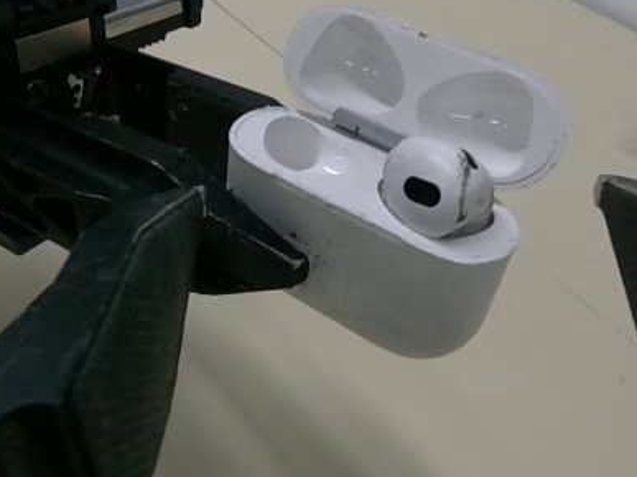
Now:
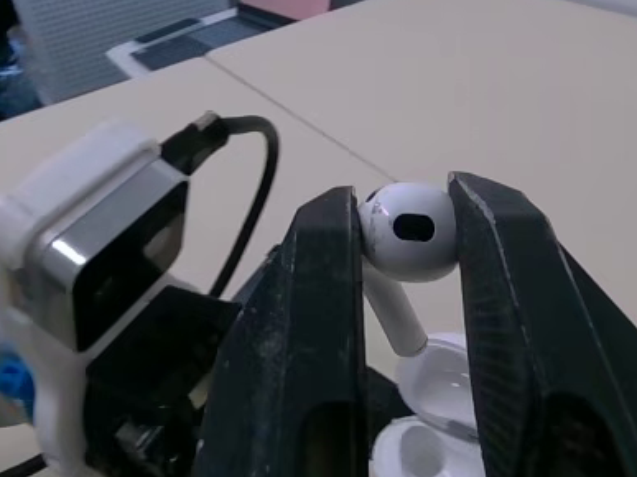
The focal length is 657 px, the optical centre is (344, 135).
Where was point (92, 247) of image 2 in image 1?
moved
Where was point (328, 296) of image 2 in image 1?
on the gripper
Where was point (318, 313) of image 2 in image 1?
on the gripper
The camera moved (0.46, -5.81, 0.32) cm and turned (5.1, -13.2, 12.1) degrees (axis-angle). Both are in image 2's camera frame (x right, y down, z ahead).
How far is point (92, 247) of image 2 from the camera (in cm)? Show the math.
Match in image 1: it moved, so can't triangulate
Estimated depth ≈ 16.3 cm
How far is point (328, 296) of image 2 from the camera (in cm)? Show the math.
Match in image 1: it moves with the camera, so can't triangulate
Estimated depth ≈ 6.9 cm
